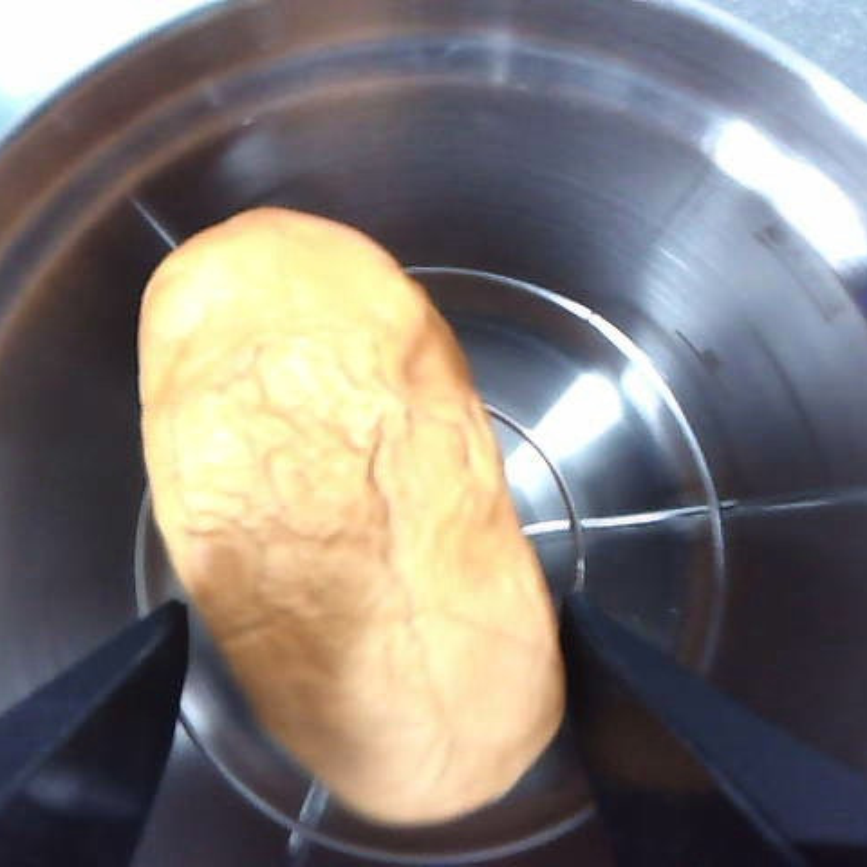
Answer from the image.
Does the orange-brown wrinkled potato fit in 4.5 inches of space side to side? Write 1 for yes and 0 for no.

1

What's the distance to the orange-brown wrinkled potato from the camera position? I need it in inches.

4.0

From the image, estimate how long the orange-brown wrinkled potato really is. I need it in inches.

3.3

